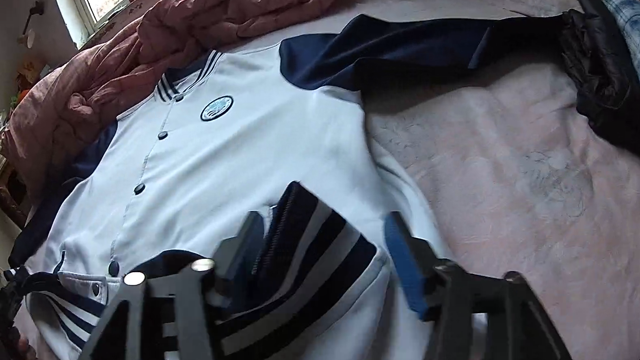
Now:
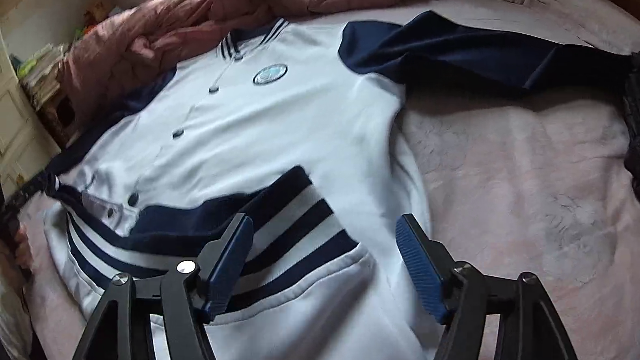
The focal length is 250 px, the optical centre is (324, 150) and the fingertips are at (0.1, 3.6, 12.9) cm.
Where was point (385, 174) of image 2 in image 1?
[374, 177]
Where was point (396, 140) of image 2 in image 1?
[371, 143]
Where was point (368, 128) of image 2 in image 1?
[342, 137]
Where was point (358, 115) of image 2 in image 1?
[324, 128]
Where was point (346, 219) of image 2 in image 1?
[358, 225]
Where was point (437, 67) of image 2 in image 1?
[384, 66]
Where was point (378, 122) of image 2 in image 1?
[351, 129]
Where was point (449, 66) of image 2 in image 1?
[396, 63]
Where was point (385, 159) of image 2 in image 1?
[370, 164]
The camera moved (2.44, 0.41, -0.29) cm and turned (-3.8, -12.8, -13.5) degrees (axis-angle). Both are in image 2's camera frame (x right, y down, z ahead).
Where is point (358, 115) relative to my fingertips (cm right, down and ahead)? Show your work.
Match in image 1: (324, 128)
Lens distortion: small
With the camera's turn undone = (324, 128) rotated by (3.8, 12.8, 13.5) degrees = (388, 118)
Parallax in x = 388 - 358 = 30 px
Pixels from centre = 388 - 324 = 64 px
Depth = (focal length * move right - pixels from centre * move ahead) / parallax = (250 * 2.44 - 64 * (-0.29)) / 30 = (610 - (-18.56)) / 30 = 628.56 / 30 = 21.0 cm
Right of the camera = (x - centre x) * depth / focal length = (358 - 324) * 21.0 / 250 = 2.9 cm
Down from the camera = (y - centre y) * depth / focal length = (115 - 150) * 21.0 / 250 = -2.9 cm
From the fingertips = (right, down, depth) - fingertips = (2.9, -2.9, 21.0) - (0.1, 3.6, 12.9) = (2.8, -6.5, 8.1) cm
Would the fingertips close on that exact spot? no
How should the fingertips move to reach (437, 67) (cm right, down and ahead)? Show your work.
Match in image 1: (384, 66)
Lens distortion: too large to triangulate
Depth by eye ~ 20.6 cm
Right of the camera ~ 10.5 cm
Down from the camera ~ -7.8 cm
From the fingertips = (right, down, depth) - fingertips = (10.5, -7.8, 20.6) - (0.1, 3.6, 12.9) = (10.4, -11.4, 7.7) cm
Would the fingertips close on that exact spot? no
